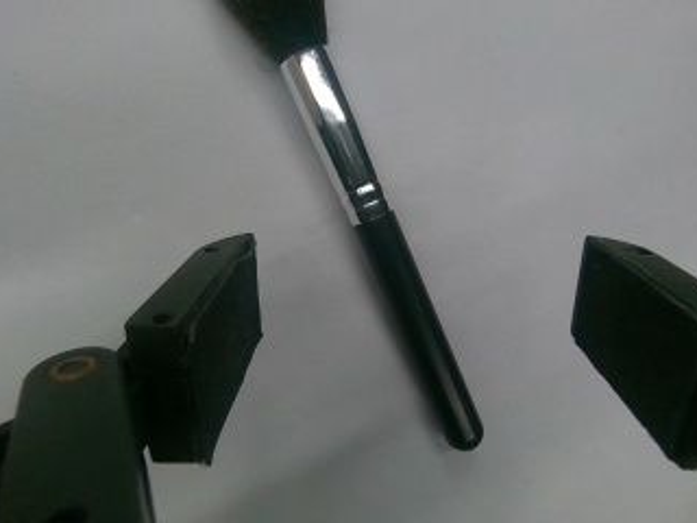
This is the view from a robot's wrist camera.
Along its longest axis, the black handle at pixel x=382, y=236 measures 7.1 cm.
Along its longest axis, the silver ferrule at pixel x=308, y=70 measures 4.6 cm.
Width-wise, the silver ferrule at pixel x=308, y=70 comes in at 1.2 cm.
